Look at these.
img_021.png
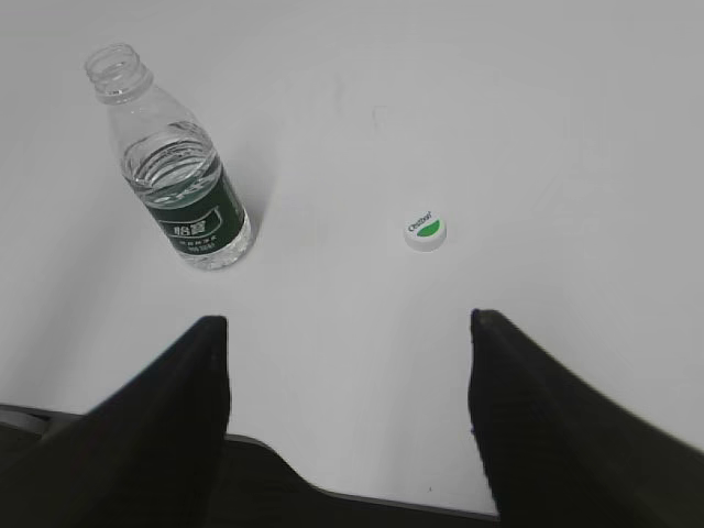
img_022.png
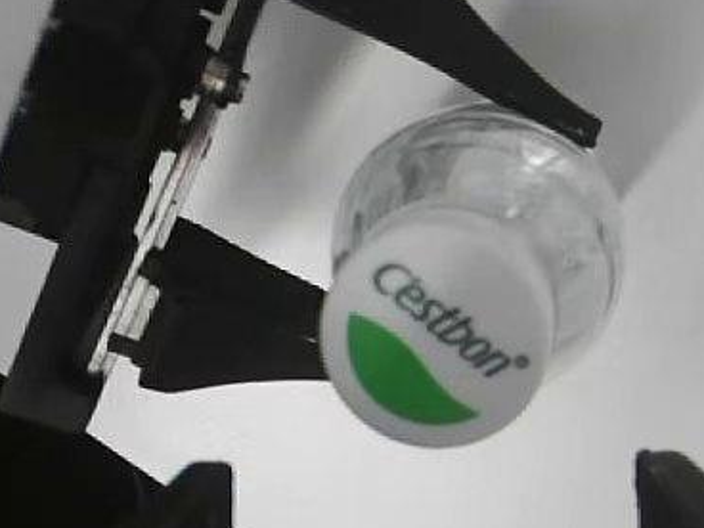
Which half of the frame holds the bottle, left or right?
Right.
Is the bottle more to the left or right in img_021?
Left.
